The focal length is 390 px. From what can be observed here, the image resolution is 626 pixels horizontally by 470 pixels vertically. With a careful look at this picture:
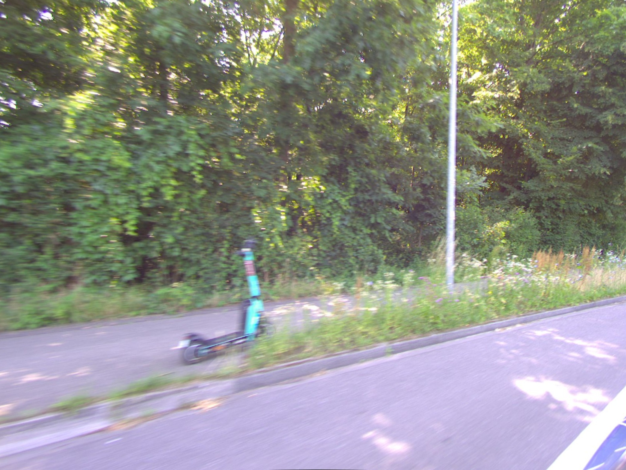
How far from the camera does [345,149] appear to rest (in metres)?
11.7

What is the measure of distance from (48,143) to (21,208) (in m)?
1.11

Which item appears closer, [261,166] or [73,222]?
[73,222]

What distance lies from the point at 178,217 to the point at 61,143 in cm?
232

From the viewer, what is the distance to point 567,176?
1597 centimetres

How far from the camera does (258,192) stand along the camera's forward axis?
27.1 feet

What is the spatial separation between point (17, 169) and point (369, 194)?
7326 mm

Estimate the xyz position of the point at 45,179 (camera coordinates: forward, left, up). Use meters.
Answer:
(6.39, 4.35, 0.86)

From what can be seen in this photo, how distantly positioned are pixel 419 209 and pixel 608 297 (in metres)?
5.63

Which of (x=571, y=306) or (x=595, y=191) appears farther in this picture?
(x=595, y=191)

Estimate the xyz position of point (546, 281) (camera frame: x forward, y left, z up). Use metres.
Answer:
(7.53, -4.56, -0.87)

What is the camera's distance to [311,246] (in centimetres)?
1035

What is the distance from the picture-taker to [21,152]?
6064 millimetres

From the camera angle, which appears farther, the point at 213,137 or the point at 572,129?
the point at 572,129

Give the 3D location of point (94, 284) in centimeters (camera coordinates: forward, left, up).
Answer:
(693, 386, -84)

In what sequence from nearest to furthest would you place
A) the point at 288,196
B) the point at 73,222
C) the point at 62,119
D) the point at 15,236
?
1. the point at 15,236
2. the point at 73,222
3. the point at 62,119
4. the point at 288,196

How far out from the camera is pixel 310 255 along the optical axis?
10.1 meters

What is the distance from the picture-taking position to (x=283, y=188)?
29.5ft

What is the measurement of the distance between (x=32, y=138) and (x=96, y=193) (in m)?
1.48

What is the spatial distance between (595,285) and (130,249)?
979cm

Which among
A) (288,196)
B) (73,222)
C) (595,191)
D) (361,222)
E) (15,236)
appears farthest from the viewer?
(595,191)

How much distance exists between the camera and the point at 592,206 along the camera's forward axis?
1689 centimetres

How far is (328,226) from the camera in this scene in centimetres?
1003
